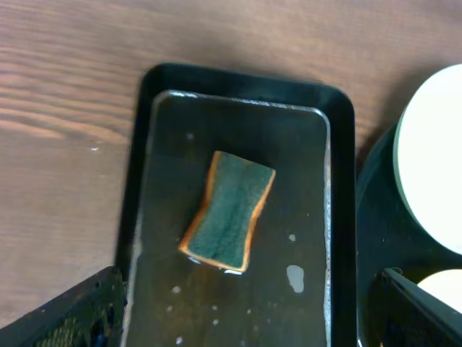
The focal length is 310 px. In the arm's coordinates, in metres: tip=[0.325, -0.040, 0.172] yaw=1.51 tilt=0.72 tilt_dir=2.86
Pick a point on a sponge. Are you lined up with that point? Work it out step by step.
Sponge: at (217, 242)
Spot straight below the gripper: (207, 263)
Error right in the image ≈ 0.006 m
Error up in the image ≈ 0.016 m
Image right, in the arm's axes = (cos(yaw), sin(yaw)) = (cos(1.51), sin(1.51)) = (0.061, 0.998)
Image up, in the arm's axes = (-sin(yaw), cos(yaw)) = (-0.998, 0.061)
Move = error right × image right + error up × image up = 0.006 × (0.061, 0.998) + 0.016 × (-0.998, 0.061) = (-0.016, 0.007) m
Goal = tip + move = (0.325, -0.040) + (-0.016, 0.007) = (0.309, -0.033) m
Length of the move = √((-0.016)² + 0.007²) = 0.017 m
Lined up (within 0.02 m)? 0.017 < 0.02, so yes
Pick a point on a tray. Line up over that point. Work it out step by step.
Tray: at (276, 120)
Spot straight below the gripper: (207, 263)
Error right in the image ≈ 0.063 m
Error up in the image ≈ 0.133 m
Image right, in the arm's axes = (cos(yaw), sin(yaw)) = (cos(1.51), sin(1.51)) = (0.061, 0.998)
Image up, in the arm's axes = (-sin(yaw), cos(yaw)) = (-0.998, 0.061)
Move = error right × image right + error up × image up = 0.063 × (0.061, 0.998) + 0.133 × (-0.998, 0.061) = (-0.129, 0.071) m
Goal = tip + move = (0.325, -0.040) + (-0.129, 0.071) = (0.196, 0.031) m
Length of the move = √((-0.129)² + 0.071²) = 0.147 m
Lined up before the move (within 0.02 m)? 0.147 ≥ 0.02, so no
